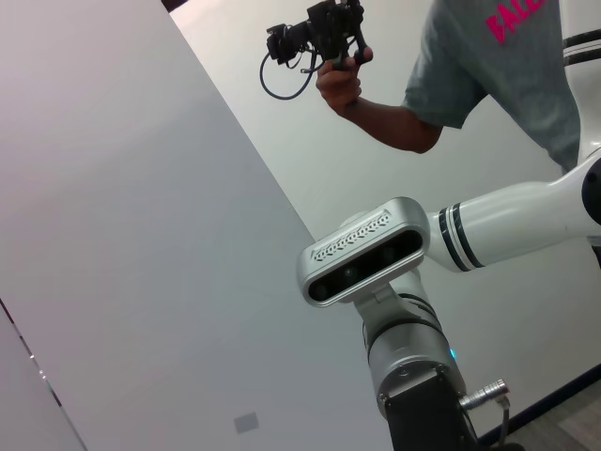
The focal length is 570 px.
The point at (152,51) vs the point at (429,127): is the first one nearer the camera?
yes
The point at (482,161) — depth in cm?
230.3 centimeters
which one is more distant the point at (109,429) or the point at (254,32)
the point at (254,32)
